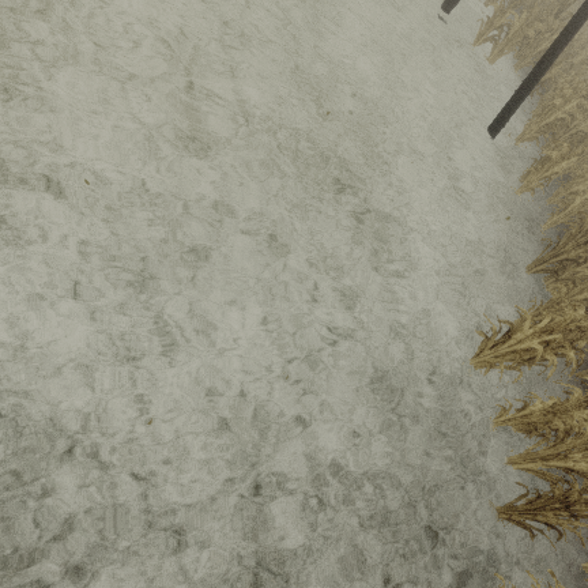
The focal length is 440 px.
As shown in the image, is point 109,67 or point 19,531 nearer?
point 19,531

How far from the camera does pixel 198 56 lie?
22.3ft

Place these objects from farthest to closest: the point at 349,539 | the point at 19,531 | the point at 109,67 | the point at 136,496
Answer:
the point at 109,67 > the point at 349,539 > the point at 136,496 > the point at 19,531

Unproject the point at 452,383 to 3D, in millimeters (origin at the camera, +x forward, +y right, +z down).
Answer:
(6250, 2411, 1358)

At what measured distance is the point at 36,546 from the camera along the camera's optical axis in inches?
141

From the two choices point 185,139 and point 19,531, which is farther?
point 185,139

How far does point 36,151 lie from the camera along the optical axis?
508 centimetres

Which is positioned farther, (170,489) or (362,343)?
(362,343)

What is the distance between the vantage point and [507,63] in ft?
39.8

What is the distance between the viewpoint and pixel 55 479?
3826mm

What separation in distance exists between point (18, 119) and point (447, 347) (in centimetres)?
607

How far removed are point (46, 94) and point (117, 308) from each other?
8.72 feet

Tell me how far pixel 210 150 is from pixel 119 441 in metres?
3.86

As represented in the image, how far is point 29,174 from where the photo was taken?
494 cm

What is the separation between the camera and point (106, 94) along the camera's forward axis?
19.0ft

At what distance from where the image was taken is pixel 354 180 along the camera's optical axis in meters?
7.20

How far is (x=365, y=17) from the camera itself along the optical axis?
31.2 feet

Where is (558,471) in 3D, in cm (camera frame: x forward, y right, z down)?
(645, 434, 291)

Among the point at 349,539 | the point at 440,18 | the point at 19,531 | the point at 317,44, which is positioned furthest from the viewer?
the point at 440,18

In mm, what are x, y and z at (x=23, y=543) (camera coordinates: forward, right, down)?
(3555, -2109, 1990)

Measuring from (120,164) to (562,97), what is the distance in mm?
9755

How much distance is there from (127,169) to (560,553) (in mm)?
7888

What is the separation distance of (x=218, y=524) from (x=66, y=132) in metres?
4.53
